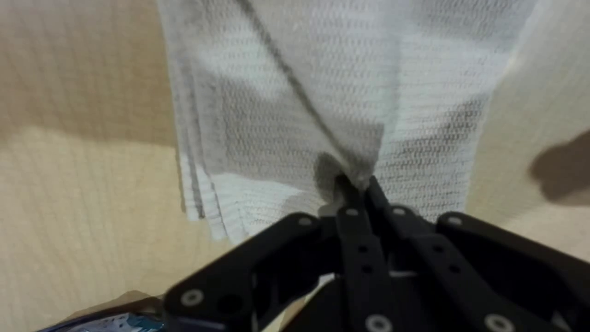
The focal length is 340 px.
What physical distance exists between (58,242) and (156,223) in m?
0.066

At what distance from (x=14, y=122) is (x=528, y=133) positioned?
29.6cm

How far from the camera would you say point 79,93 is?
0.567ft

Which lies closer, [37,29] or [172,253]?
[37,29]

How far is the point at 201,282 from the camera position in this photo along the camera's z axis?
9.1 centimetres

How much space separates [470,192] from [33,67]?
0.268 m

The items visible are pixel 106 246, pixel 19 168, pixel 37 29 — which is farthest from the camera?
pixel 106 246

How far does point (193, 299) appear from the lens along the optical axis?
8.5 cm

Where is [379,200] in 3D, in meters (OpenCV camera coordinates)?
(0.035, 0.014, 0.142)

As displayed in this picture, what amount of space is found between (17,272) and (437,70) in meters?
0.298

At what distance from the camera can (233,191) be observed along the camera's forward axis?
192 millimetres

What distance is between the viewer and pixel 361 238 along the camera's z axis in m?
0.104

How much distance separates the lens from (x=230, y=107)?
0.164 m

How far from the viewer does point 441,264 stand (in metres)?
0.091

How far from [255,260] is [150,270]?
7.13 inches

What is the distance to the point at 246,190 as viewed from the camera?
7.55 inches

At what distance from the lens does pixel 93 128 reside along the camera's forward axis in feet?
0.603

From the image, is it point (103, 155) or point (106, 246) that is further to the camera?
point (106, 246)

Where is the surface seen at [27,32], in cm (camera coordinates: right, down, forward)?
(-12.3, -6.2, 15.5)

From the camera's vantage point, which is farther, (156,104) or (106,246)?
(106,246)

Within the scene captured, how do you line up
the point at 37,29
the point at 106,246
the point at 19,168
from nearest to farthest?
1. the point at 37,29
2. the point at 19,168
3. the point at 106,246

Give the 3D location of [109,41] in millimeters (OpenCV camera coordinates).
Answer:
(-88, -60, 161)

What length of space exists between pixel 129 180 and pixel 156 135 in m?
0.037
